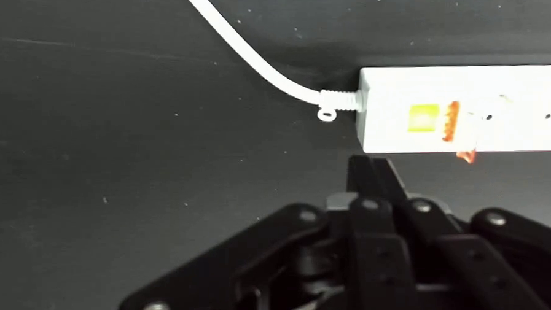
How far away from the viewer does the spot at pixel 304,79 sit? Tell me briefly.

About 32 cm.

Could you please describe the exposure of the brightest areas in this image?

Overexposed, with washed-out whites.

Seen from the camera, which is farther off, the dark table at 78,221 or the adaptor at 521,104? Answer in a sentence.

The farther one is the dark table.

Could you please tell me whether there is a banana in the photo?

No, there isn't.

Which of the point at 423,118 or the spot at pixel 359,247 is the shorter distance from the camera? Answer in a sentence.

The spot at pixel 359,247 is nearer.

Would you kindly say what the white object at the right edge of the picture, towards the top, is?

It is a white power strip.

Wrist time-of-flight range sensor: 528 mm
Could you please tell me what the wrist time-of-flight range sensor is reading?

528 mm

